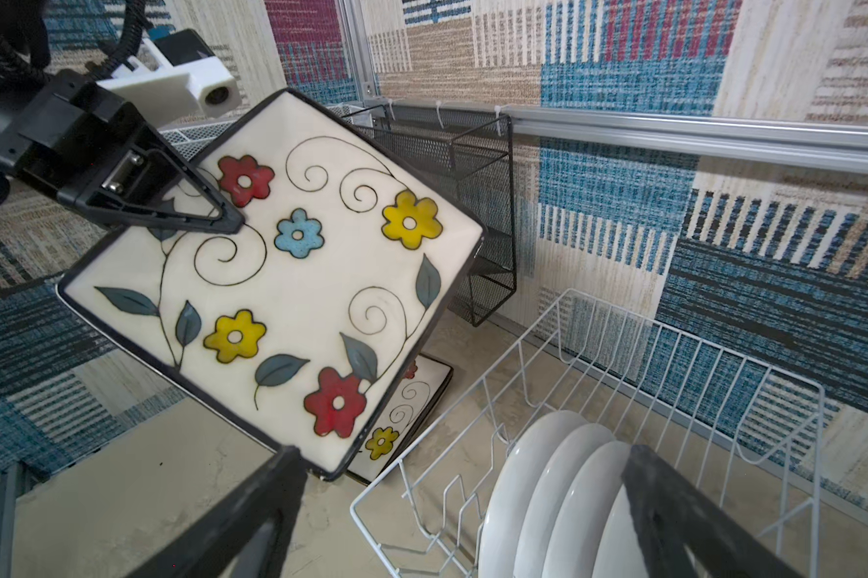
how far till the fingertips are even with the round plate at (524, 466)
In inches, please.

4.8

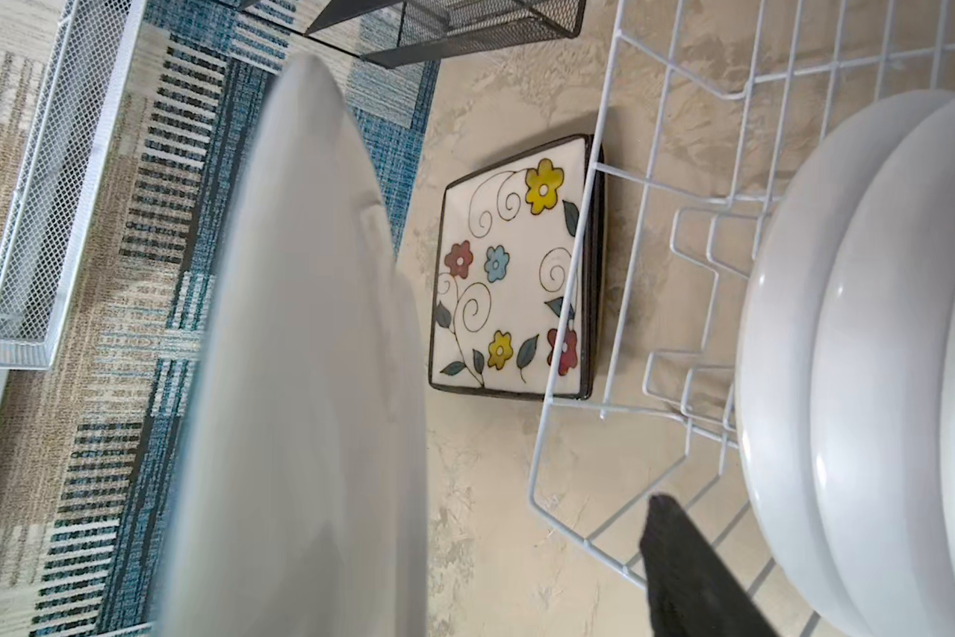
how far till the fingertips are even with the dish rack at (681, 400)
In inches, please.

8.9

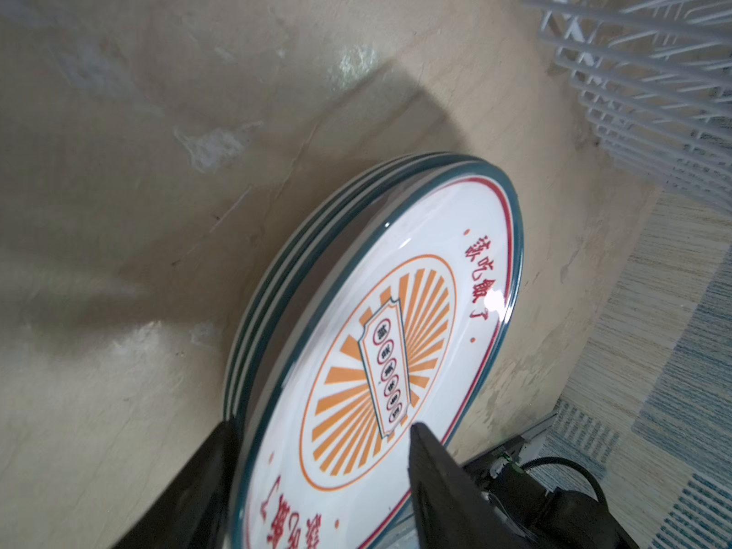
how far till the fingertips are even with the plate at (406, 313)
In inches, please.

2.6

